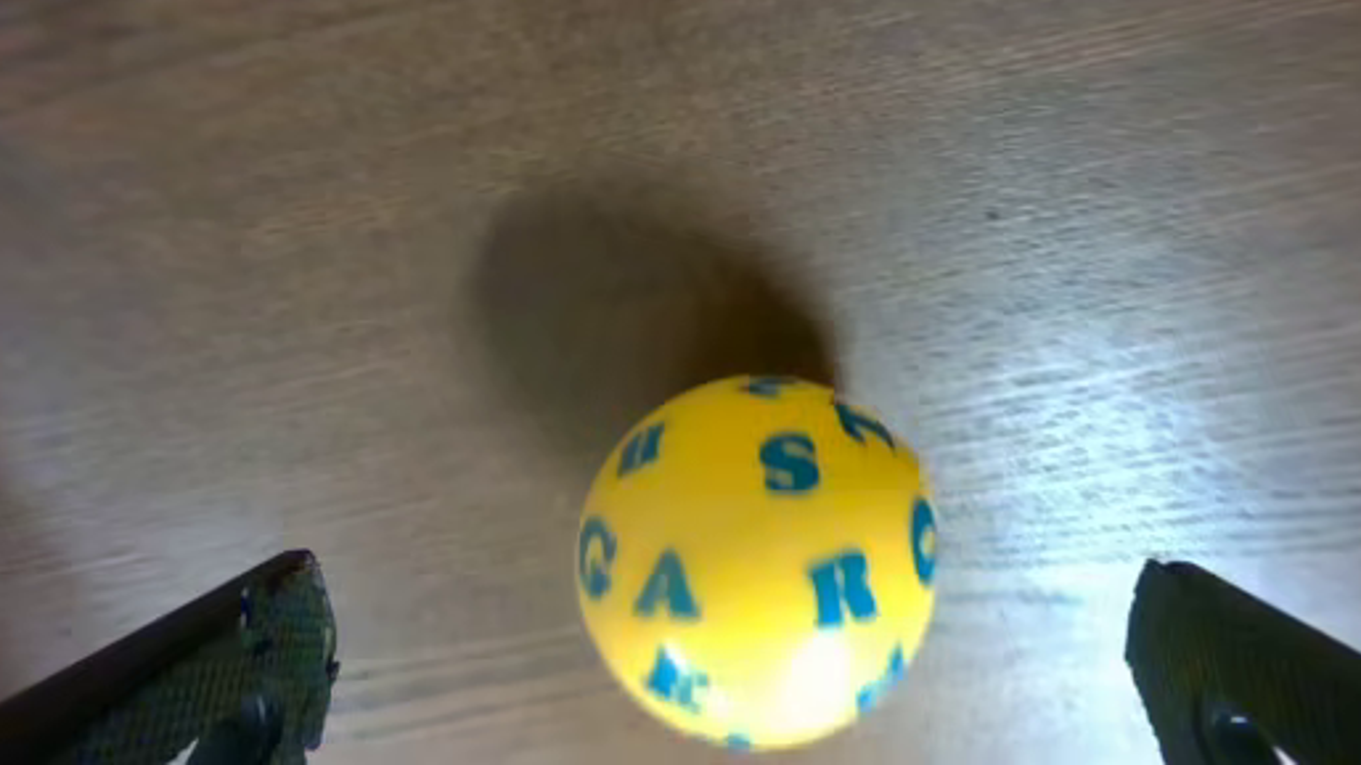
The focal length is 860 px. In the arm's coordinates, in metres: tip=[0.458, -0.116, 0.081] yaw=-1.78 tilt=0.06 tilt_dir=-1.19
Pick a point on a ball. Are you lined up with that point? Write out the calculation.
Ball: at (758, 530)
Spot straight below the gripper: (720, 290)
Error right in the image: about 0.005 m
Error up in the image: about -0.017 m
Image right, in the arm's axes = (cos(yaw), sin(yaw)) = (cos(-1.78), sin(-1.78)) = (-0.208, -0.978)
Image up, in the arm's axes = (-sin(yaw), cos(yaw)) = (0.978, -0.208)
Move = error right * image right + error up * image up = 0.005 * (-0.208, -0.978) + (-0.017) * (0.978, -0.208) = (-0.018, -0.001) m
Target = tip + move = (0.458, -0.116) + (-0.018, -0.001) = (0.440, -0.117) m
Distance to move = sqrt((-0.018)^2 + (-0.001)^2) = 0.018 m
Lined up (within 0.02 m)? 0.018 < 0.02, so yes
